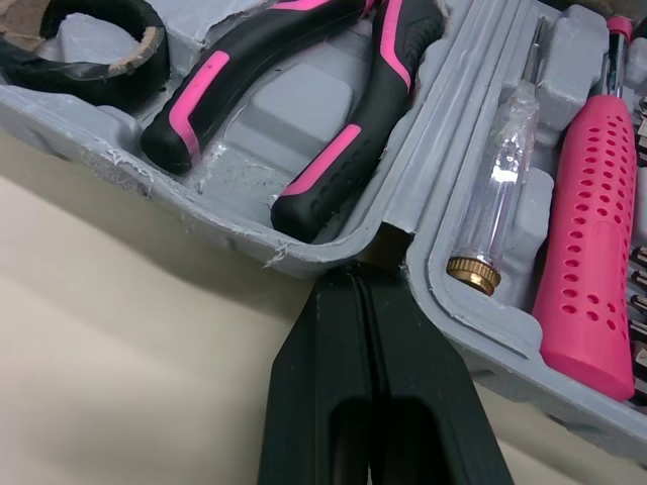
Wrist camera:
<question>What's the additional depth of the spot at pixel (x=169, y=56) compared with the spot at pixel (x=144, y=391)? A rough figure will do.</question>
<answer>The spot at pixel (x=169, y=56) is more remote from the camera than the spot at pixel (x=144, y=391) by 2 cm.</answer>
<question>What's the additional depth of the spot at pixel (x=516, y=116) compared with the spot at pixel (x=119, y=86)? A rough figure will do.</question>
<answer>The spot at pixel (x=516, y=116) is more remote from the camera than the spot at pixel (x=119, y=86) by 2 cm.</answer>
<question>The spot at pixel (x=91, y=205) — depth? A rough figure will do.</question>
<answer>The z-distance from the camera to the spot at pixel (x=91, y=205) is 10 cm.</answer>
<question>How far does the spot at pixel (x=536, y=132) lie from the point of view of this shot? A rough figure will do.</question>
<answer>The camera is separated from the spot at pixel (x=536, y=132) by 12 cm.</answer>
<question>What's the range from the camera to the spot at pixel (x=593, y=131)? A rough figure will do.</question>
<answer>The spot at pixel (x=593, y=131) sits 12 cm from the camera.</answer>
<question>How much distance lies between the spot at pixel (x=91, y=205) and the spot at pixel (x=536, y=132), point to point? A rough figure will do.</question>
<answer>Measured point to point, the spot at pixel (x=91, y=205) and the spot at pixel (x=536, y=132) are 13 cm apart.</answer>
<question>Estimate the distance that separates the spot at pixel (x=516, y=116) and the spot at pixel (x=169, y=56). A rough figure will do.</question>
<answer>The spot at pixel (x=516, y=116) and the spot at pixel (x=169, y=56) sit about 10 cm from each other.</answer>
